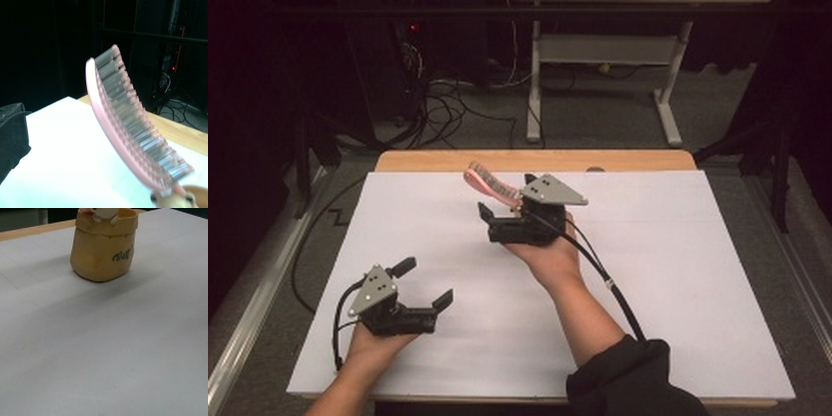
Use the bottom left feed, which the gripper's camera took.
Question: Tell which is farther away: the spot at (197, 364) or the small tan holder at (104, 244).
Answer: The small tan holder at (104, 244) is the farther one.

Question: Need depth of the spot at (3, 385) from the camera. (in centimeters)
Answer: Depth: 17.0 centimeters.

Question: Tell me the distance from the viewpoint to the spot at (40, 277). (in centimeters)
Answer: 30.2 centimeters, roughly.

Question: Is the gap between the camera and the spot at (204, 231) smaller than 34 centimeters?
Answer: Nope

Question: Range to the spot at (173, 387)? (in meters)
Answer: That's 0.185 meters.

